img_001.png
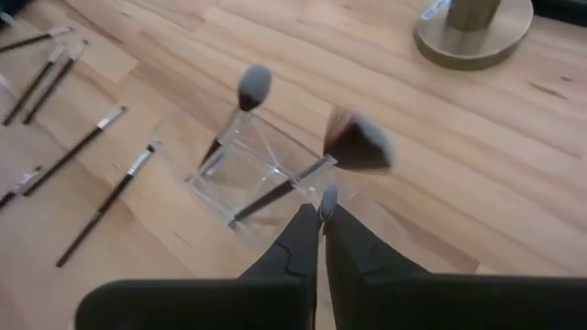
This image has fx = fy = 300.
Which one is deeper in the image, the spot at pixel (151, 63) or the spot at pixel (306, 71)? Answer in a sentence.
Between the spot at pixel (306, 71) and the spot at pixel (151, 63), the more distant from the lens is the spot at pixel (151, 63).
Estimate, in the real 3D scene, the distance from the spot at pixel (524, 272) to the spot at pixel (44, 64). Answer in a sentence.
The distance from the spot at pixel (524, 272) to the spot at pixel (44, 64) is 23.2 in.
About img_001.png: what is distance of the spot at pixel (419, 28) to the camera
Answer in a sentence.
The spot at pixel (419, 28) lies at roughly 11.4 in from the camera.
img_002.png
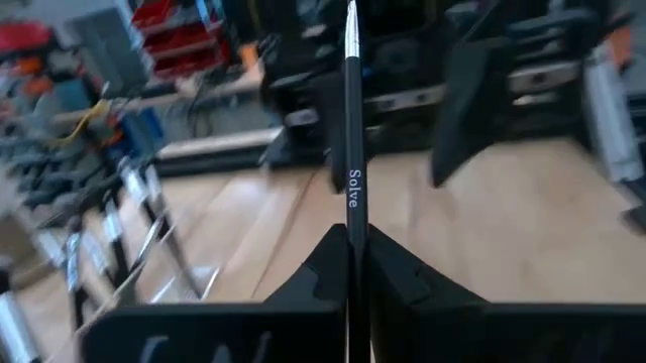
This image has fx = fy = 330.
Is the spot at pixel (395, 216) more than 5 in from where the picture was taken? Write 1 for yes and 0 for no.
1
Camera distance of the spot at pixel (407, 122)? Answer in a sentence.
Along the camera's viewing axis, the spot at pixel (407, 122) is 8.6 in out.
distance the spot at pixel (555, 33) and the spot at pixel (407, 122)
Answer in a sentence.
The real-world distance between the spot at pixel (555, 33) and the spot at pixel (407, 122) is approximately 3.5 in.
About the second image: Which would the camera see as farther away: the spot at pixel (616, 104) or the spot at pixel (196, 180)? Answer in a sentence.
Looking at the spot at pixel (616, 104) and the spot at pixel (196, 180), the one further back is the spot at pixel (196, 180).
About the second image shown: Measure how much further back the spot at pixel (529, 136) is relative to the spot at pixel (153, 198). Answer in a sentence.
Relative to the spot at pixel (153, 198), the spot at pixel (529, 136) is further back by 4.7 in.
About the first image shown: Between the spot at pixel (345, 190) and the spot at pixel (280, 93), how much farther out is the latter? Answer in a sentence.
The camera's distance to the spot at pixel (280, 93) is greater than its distance to the spot at pixel (345, 190) by 2.2 in.
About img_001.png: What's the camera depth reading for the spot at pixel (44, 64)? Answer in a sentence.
In camera coordinates, the spot at pixel (44, 64) has a depth of 16.3 in.
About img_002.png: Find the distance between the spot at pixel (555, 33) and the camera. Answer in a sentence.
The range from the camera to the spot at pixel (555, 33) is 6.3 in.
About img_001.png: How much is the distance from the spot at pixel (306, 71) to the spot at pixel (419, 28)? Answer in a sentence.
The spot at pixel (306, 71) and the spot at pixel (419, 28) are 4.6 in apart.
